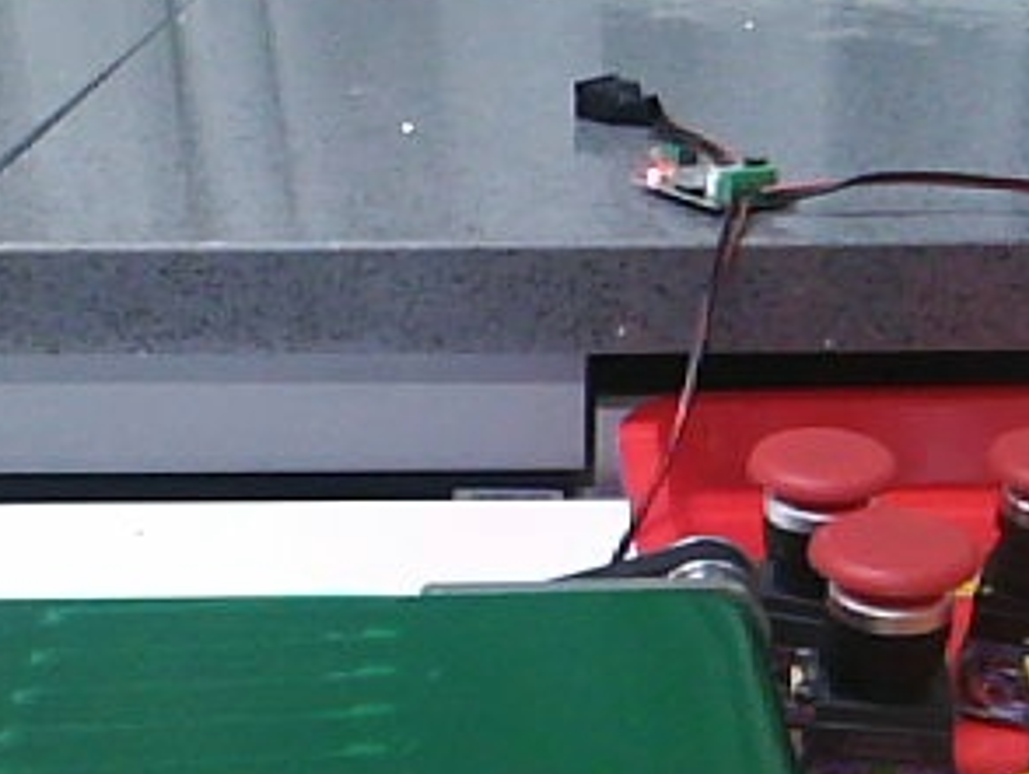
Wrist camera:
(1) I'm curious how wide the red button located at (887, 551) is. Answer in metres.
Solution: 0.036 metres
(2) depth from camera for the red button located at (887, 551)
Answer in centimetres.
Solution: 39.4 centimetres
